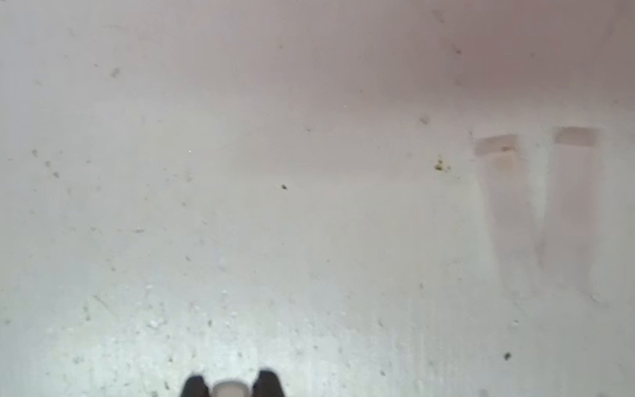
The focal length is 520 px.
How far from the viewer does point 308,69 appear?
172mm

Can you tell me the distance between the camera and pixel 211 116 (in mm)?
177

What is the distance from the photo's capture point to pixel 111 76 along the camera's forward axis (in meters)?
0.18

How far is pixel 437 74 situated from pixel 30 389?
0.618 ft

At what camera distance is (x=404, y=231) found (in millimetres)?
183

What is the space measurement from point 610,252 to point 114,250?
0.538 feet

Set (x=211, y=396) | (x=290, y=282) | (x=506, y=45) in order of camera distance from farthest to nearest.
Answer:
(x=290, y=282)
(x=506, y=45)
(x=211, y=396)

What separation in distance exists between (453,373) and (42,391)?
0.15 metres

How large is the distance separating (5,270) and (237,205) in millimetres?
96

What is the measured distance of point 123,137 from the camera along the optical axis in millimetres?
181

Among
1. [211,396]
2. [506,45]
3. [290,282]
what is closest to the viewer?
[211,396]

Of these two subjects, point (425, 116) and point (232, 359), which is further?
point (232, 359)

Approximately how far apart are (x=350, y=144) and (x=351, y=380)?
0.08 meters

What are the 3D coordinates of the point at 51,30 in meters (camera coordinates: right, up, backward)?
(-0.097, 0.057, -0.173)

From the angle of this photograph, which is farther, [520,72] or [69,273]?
[69,273]

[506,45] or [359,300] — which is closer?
[506,45]

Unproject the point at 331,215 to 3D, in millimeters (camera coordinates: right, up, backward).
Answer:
(3, -4, -183)

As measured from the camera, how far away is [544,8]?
0.542 ft

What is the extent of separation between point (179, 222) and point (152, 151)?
2.6 centimetres

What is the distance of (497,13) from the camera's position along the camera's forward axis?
166 mm

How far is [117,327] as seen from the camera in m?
0.20

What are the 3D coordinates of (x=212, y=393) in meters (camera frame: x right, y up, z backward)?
(-0.018, -0.029, -0.091)

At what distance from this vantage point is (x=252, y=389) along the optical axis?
9.1cm
